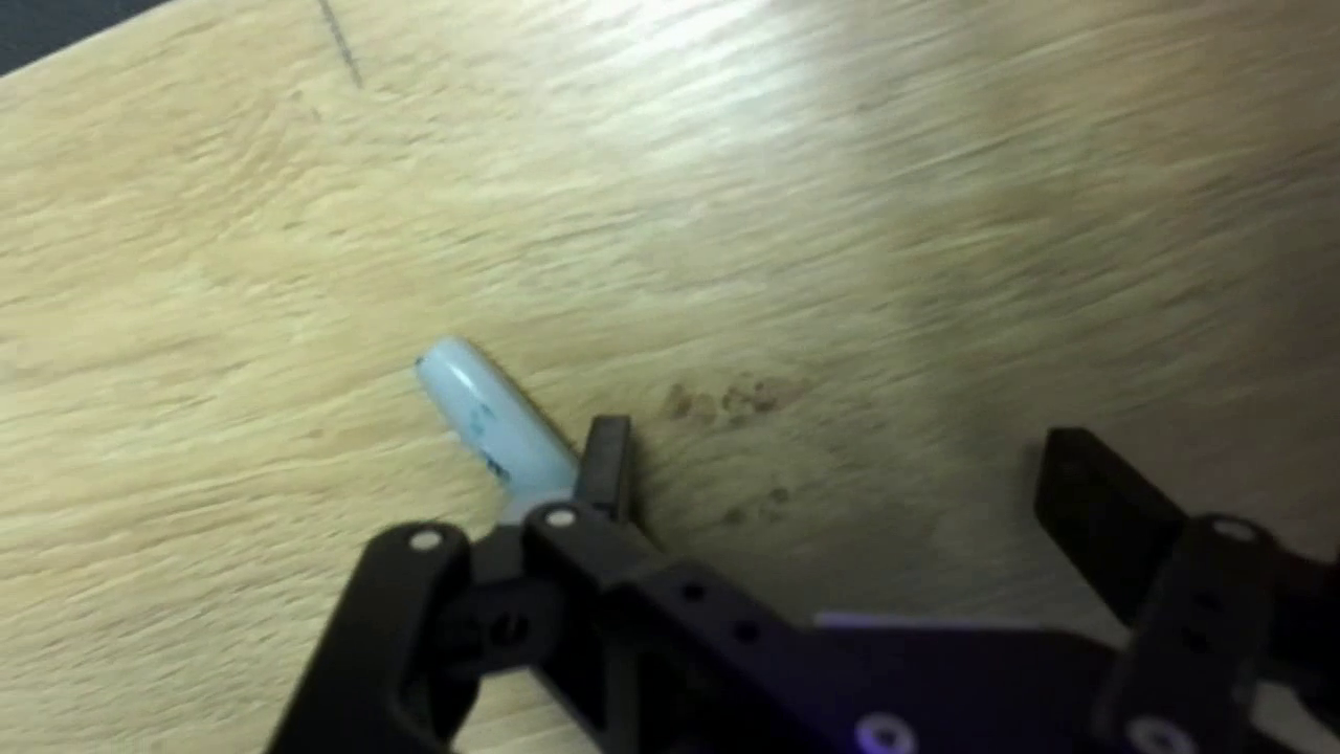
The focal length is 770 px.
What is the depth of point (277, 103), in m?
0.16
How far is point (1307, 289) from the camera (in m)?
0.17
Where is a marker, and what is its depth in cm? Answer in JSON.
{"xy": [488, 414], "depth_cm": 16.7}
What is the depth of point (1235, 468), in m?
0.18
